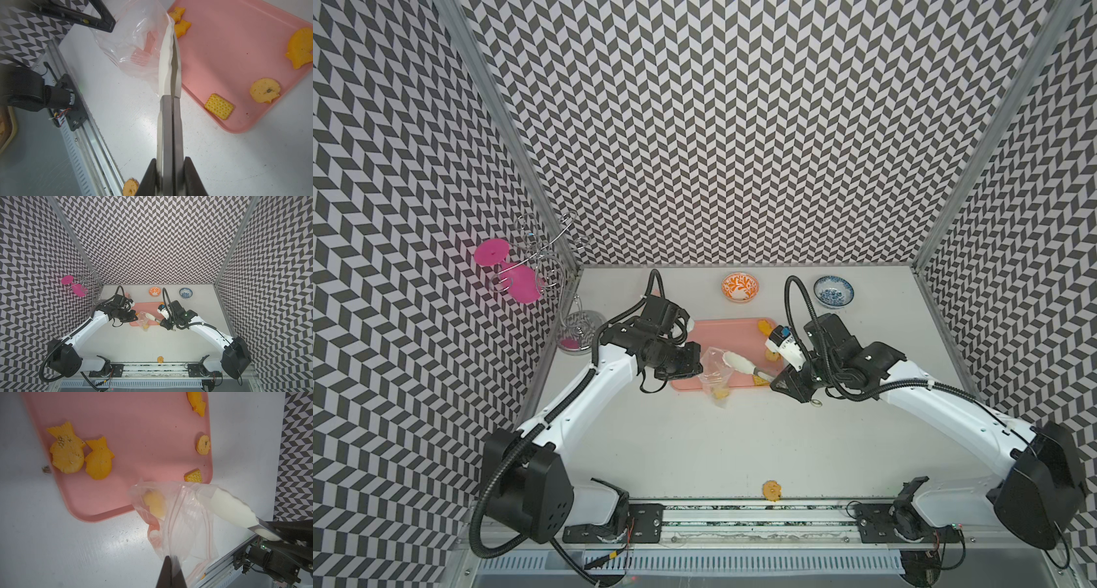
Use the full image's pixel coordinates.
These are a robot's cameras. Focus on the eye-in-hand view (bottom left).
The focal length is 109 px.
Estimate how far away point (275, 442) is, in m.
0.484
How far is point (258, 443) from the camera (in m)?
0.412
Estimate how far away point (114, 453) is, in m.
0.191
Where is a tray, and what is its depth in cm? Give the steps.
Position in the image: (135, 434)
Opposite edges: (46, 457), (211, 457)
Apparent size = 211 - 46 = 165 px
True size ≈ 32.4 cm
Depth = focal length × true size / apparent size = 109 × 32.4 / 165 = 21.4 cm
